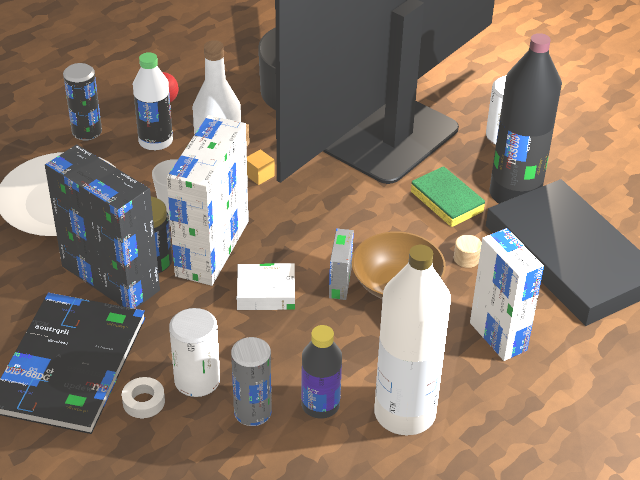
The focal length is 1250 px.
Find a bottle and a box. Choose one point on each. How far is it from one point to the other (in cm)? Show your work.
Bottle: at (321, 374), depth ~ 169.8 cm
Box: at (104, 226), depth ~ 181.3 cm
Offset in the image plane ~ 37.4 cm
Depth offset = 181.3 - 169.8 = 11.5 cm
Total distance = sqrt(offset in the image plane**2 + depth offset**2) = sqrt(37.4**2 + 11.5**2) = 39.1 cm
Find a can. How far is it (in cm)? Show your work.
Pixel: (82, 101)
Edges: (77, 63), (87, 139)
Size in the image = sqrt((87 - 77)**2 + (139 - 63)**2) = 77 px
Actual size ~ 13.8 cm
Depth = focal length * actual size / size in the image = 1250 * 13.8 / 77 = 224.0 cm
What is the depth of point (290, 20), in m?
1.80
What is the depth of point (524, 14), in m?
2.53
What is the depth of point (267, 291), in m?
1.90
